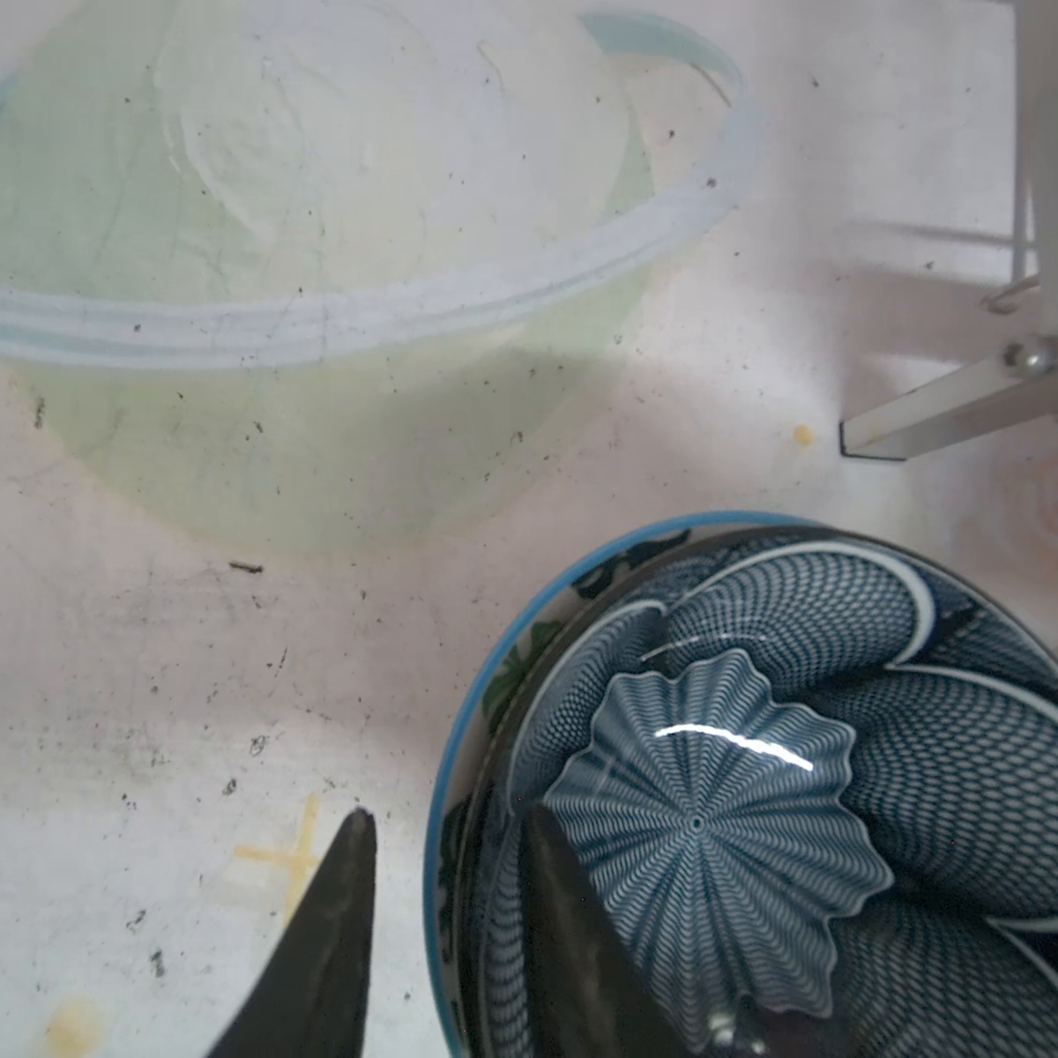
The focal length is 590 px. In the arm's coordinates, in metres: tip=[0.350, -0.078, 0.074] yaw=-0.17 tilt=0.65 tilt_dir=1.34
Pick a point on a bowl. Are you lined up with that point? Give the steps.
Bowl: pixel (822, 765)
Where the gripper would land if lowered vertically: (446, 853)
Error right in the picture ≈ 0.087 m
Error up in the picture ≈ 0.004 m
Picture right, in the arm's axes = (cos(yaw), sin(yaw)) = (cos(-0.17), sin(-0.17)) = (0.986, -0.169)
Picture up, in the arm's axes = (-sin(yaw), cos(yaw)) = (0.169, 0.986)
Move = error right × picture right + error up × picture up = 0.087 × (0.986, -0.169) + 0.004 × (0.169, 0.986) = (0.086, -0.011) m
New position = tip + move = (0.350, -0.078) + (0.086, -0.011) = (0.436, -0.089) m
Length of the move = √(0.086² + (-0.011)²) = 0.087 m
Lined up (within 0.02 m)? 0.087 ≥ 0.02, so no
